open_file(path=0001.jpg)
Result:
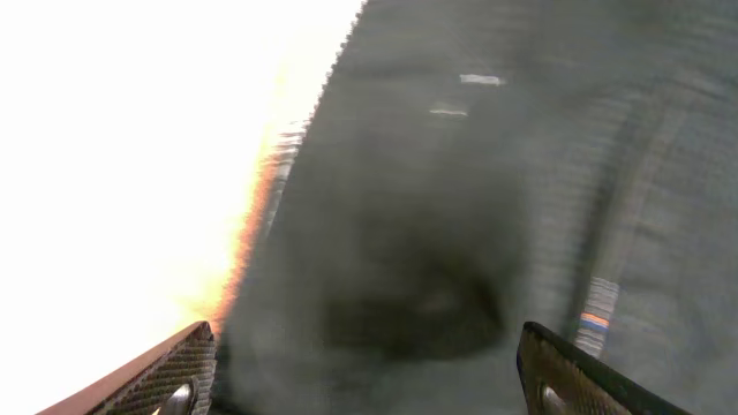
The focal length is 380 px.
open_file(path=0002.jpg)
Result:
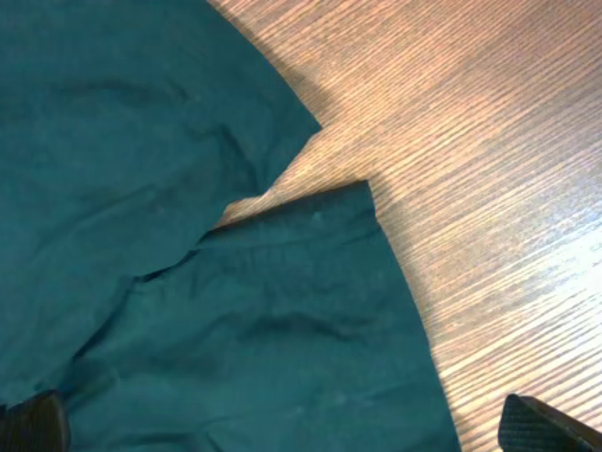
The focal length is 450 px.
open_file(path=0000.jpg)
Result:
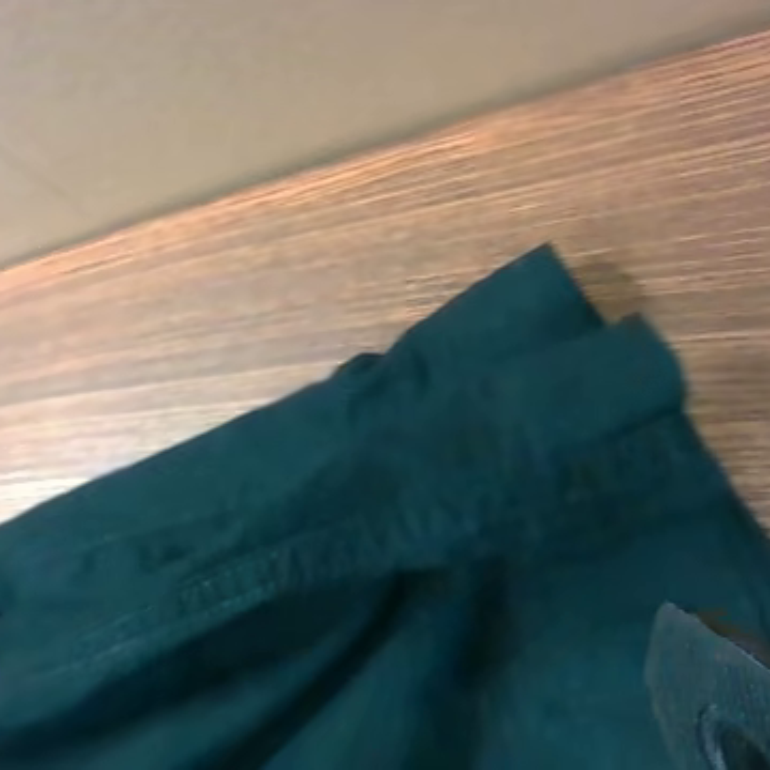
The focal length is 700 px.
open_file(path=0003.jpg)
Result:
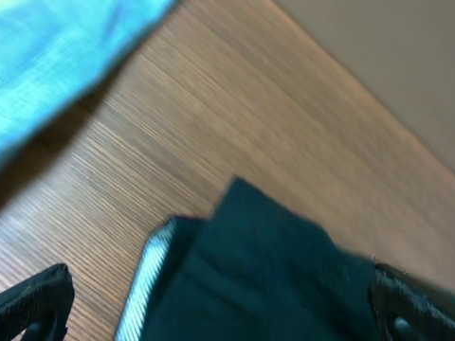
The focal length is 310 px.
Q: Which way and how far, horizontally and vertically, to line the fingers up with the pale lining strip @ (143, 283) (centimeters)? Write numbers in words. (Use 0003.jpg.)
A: Five centimetres left, seven centimetres down
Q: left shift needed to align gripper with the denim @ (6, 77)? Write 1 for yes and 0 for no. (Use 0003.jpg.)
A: 1
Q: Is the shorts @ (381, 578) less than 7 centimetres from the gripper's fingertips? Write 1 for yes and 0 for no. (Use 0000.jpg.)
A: 0
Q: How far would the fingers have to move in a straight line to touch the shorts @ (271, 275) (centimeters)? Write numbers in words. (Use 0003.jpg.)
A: Fourteen centimetres
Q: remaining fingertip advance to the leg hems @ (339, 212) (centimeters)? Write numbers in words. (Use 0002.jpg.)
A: Twenty-one centimetres
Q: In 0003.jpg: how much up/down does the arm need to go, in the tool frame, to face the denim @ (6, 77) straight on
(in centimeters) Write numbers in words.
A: Four centimetres up
